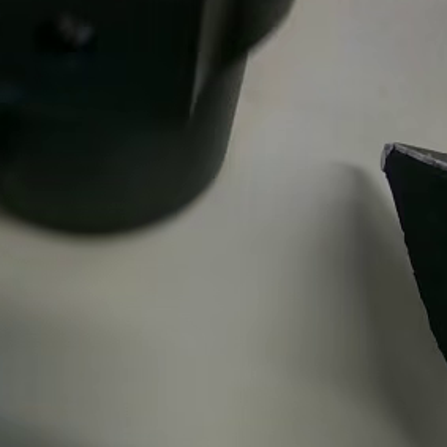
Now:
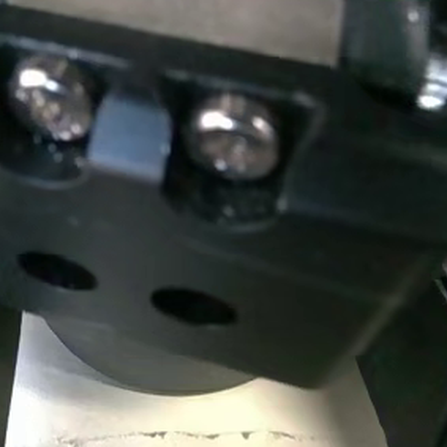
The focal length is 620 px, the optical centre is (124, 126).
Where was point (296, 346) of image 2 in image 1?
on the gripper
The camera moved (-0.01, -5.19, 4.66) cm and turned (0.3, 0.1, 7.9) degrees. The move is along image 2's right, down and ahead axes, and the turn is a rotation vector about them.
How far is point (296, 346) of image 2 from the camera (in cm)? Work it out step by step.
Same point in image 1: it moves with the camera, so can't triangulate
Estimated depth ≈ 5.2 cm
